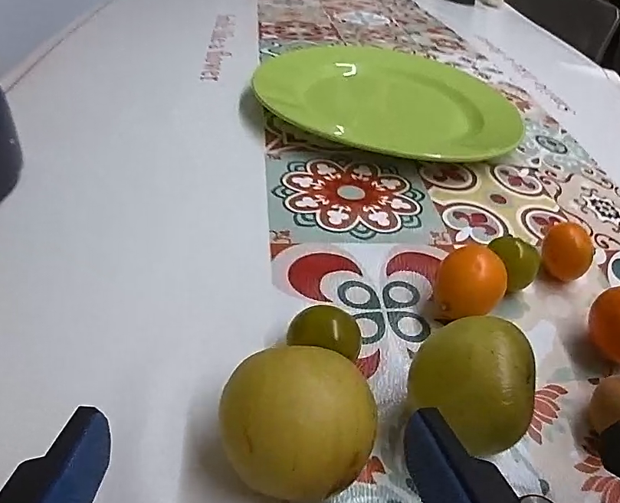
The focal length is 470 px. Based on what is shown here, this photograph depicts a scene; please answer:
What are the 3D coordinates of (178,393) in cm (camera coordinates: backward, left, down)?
(-16.6, 4.9, 5.3)

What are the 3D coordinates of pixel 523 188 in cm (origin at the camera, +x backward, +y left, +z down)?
(-30.1, -14.7, -4.5)

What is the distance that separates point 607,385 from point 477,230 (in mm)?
120

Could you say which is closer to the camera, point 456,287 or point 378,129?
point 456,287

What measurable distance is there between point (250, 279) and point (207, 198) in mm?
69

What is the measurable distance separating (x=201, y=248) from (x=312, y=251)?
0.055 meters

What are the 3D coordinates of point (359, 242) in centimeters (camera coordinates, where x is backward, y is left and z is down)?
(-24.1, -2.5, -0.5)

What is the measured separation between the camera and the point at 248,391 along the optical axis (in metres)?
0.124

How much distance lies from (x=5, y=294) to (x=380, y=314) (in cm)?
17.9

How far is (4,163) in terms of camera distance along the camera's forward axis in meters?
0.241

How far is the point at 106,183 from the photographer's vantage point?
0.267 m

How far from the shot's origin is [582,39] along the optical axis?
2.412ft

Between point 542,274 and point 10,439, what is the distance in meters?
0.264

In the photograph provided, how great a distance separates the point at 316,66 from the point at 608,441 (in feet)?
1.185

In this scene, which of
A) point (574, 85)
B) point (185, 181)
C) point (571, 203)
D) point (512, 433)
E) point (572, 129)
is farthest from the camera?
point (574, 85)

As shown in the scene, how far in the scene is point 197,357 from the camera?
0.591 ft

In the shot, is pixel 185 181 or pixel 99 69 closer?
pixel 185 181

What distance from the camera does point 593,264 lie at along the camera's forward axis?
0.814 ft

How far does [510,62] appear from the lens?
54.8 centimetres

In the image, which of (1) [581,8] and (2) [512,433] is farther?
(1) [581,8]

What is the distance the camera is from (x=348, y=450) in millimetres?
120

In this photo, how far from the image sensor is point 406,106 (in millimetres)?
366

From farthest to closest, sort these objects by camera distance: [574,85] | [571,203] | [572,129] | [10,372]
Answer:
[574,85]
[572,129]
[571,203]
[10,372]
